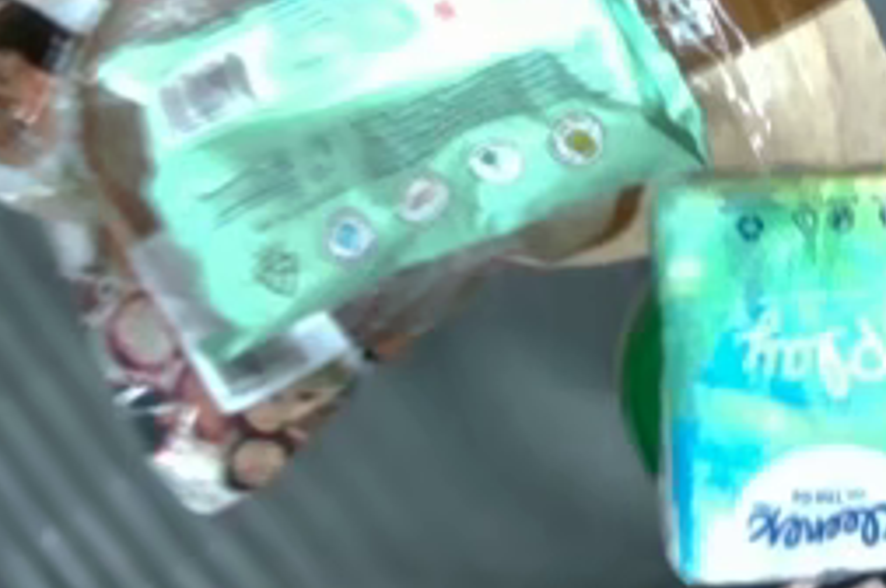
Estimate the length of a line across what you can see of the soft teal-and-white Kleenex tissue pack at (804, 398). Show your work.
Actual size ~ 7.2 cm
Opposite edges: (795, 177), (812, 576)
Apparent size = sqrt((812 - 795)**2 + (576 - 177)**2) = 399 px
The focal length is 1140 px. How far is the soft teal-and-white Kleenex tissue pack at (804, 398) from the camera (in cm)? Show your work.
Depth = focal length * actual size / apparent size = 1140 * 7.2 / 399 = 20.6 cm
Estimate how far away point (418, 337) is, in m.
0.320
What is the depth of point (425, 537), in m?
0.323
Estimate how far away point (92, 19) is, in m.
0.282
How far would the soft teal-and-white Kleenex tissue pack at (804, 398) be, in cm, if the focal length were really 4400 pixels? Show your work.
Depth = focal length * actual size / apparent size = 4400 * 7.2 / 399 = 79.4 cm
